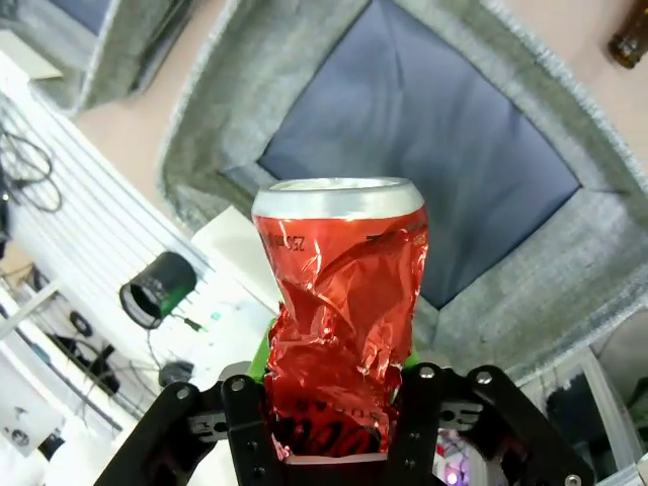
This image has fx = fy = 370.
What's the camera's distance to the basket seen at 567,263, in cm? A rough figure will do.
23 cm

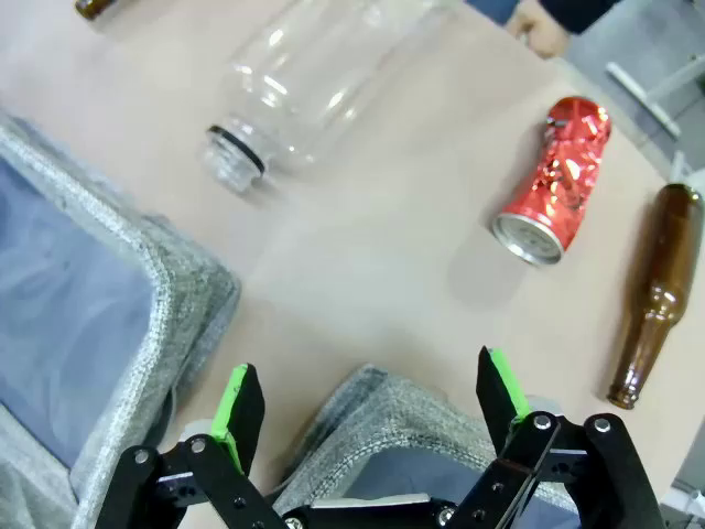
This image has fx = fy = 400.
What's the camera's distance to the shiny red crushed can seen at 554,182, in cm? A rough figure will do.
23 cm

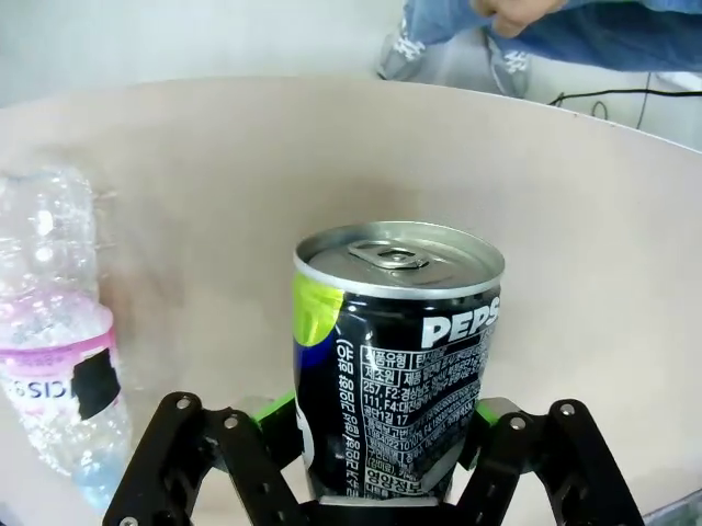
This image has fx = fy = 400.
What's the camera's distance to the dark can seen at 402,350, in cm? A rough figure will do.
8 cm

